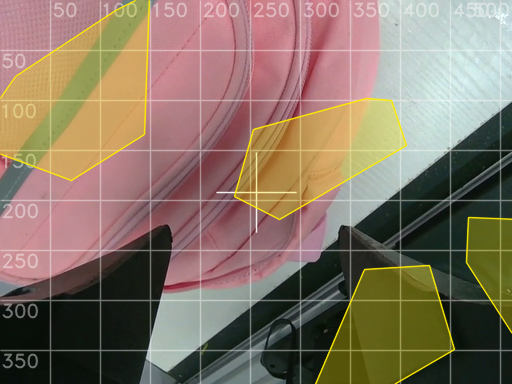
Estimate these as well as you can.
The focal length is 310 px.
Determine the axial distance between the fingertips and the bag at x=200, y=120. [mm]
30 millimeters
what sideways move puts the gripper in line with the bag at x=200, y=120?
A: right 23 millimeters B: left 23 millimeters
B
